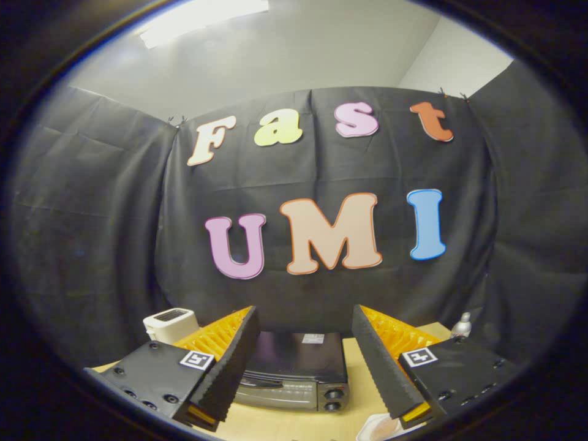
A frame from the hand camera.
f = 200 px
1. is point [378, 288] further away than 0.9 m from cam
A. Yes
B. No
B
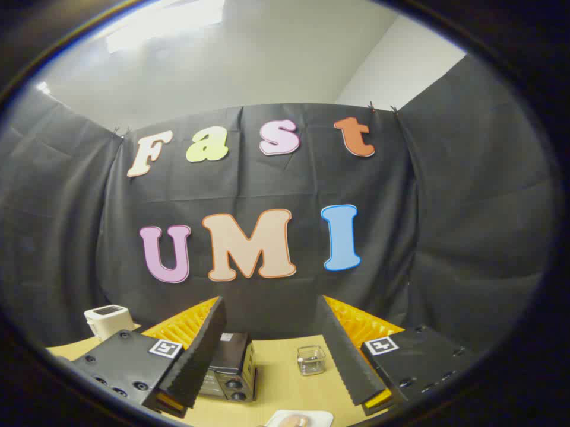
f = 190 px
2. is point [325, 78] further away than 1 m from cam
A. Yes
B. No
A
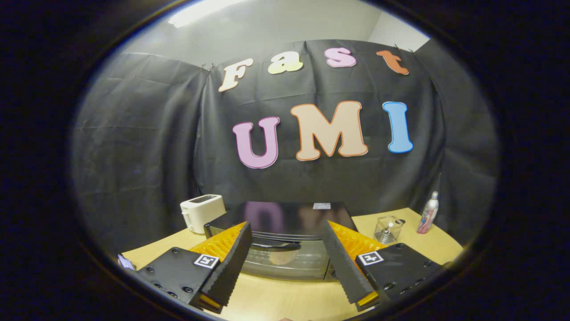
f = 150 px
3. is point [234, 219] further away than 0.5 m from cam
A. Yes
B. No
B
